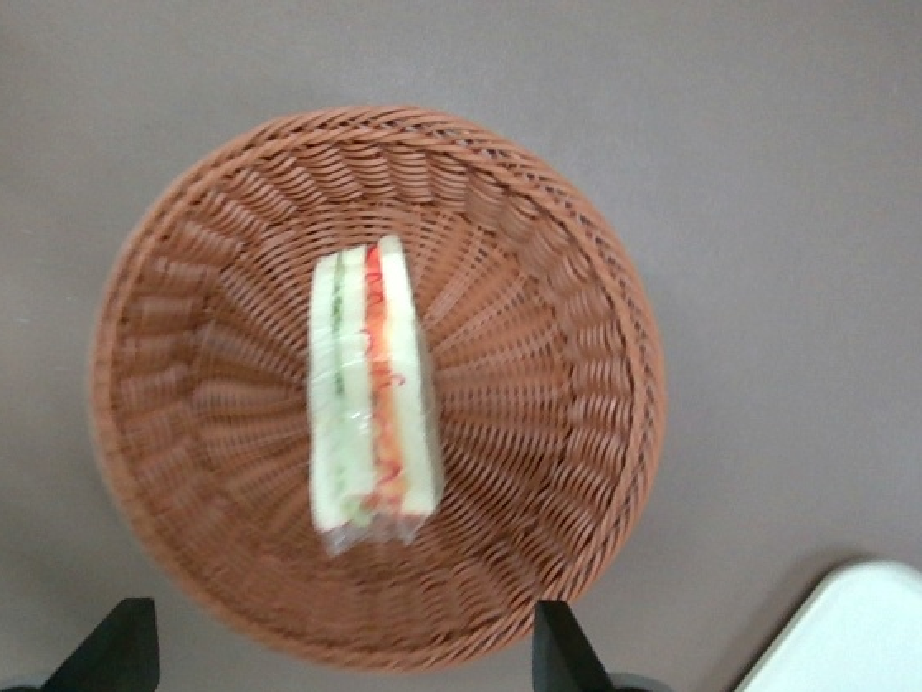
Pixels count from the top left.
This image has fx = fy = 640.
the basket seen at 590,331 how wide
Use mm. Best guess: 288 mm.
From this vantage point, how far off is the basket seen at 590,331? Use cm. The camera is 32.7 cm from the basket seen at 590,331.
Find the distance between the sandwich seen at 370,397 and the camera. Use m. 0.276 m or so.
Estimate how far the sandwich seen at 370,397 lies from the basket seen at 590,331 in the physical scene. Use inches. About 5.0 in apart.
